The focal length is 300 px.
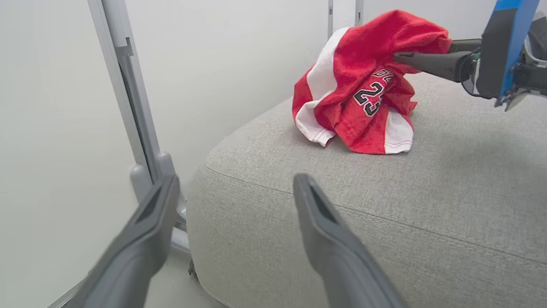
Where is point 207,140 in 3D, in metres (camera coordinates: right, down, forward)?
(-0.183, -0.038, 0.826)

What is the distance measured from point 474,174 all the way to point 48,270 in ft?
2.163

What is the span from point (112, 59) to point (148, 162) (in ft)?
0.785

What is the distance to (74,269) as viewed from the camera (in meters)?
0.536

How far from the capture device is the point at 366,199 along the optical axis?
1.008ft

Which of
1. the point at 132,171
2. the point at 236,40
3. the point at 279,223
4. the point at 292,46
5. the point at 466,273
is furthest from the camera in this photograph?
the point at 292,46

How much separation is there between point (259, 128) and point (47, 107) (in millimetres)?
352

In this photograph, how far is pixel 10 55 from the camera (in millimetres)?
400

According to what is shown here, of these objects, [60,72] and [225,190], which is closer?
[225,190]

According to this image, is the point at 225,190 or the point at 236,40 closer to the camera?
the point at 225,190

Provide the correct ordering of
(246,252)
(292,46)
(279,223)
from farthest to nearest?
1. (292,46)
2. (246,252)
3. (279,223)

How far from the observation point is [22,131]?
42.8 centimetres

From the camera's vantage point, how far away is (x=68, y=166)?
1.644 feet

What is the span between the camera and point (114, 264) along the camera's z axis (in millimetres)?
65

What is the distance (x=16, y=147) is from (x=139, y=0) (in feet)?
1.168

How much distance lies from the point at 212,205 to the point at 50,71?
1.161ft

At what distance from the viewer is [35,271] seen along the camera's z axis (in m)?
0.474

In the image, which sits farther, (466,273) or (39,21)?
(39,21)

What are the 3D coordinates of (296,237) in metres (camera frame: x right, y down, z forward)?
(0.025, 0.091, 0.327)

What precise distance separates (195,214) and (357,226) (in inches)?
9.12

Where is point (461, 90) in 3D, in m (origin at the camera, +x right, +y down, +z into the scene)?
(0.285, -0.095, 0.476)

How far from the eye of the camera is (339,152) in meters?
0.365

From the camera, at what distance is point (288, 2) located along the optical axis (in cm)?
105.8
